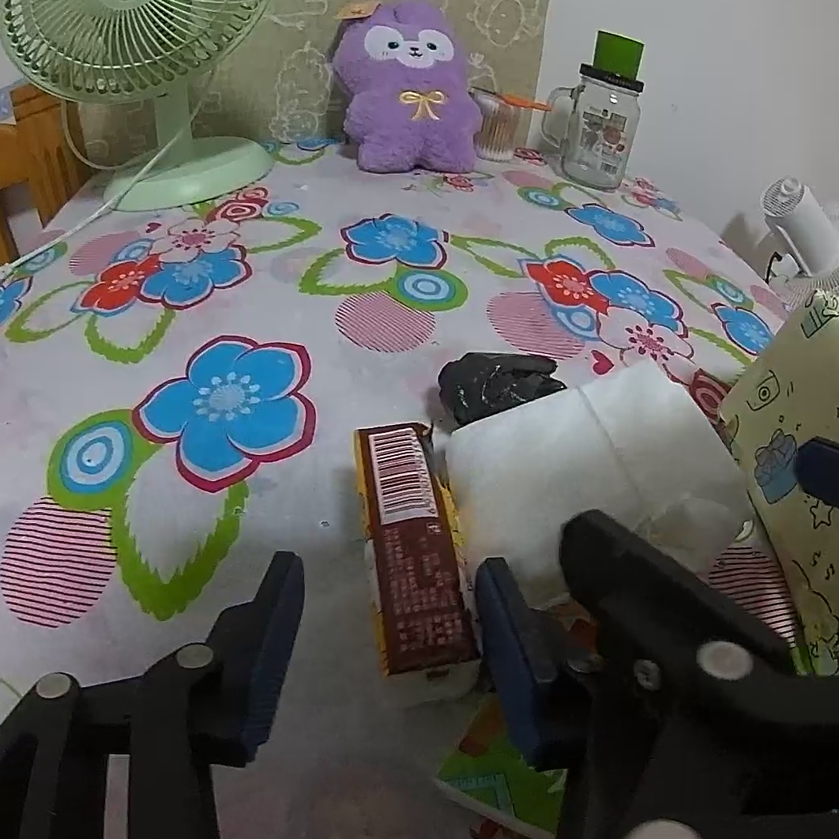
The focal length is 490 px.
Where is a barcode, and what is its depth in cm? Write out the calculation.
Location: (404, 485)
Endpoints: (374, 480), (428, 471)
Apparent size = sqrt((428 - 374)^2 + (480 - 471)^2) = 55 px
Real size: about 1.6 cm
Distance from the camera = focal length * real size / apparent size = 490 * 1.6 / 55 = 14.3 cm
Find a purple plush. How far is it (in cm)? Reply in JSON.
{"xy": [412, 114], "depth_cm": 37.8}
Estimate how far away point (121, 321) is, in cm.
24.9
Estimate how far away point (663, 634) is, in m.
0.056
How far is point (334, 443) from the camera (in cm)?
20.1
